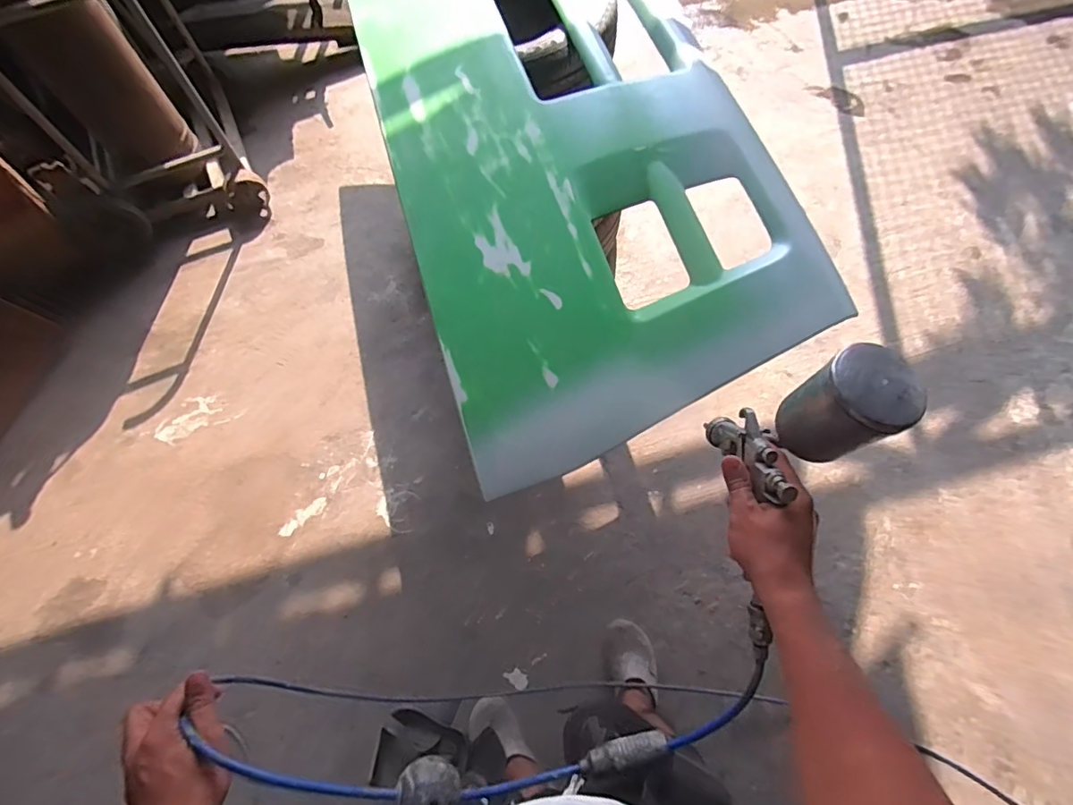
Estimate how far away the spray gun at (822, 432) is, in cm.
46.3
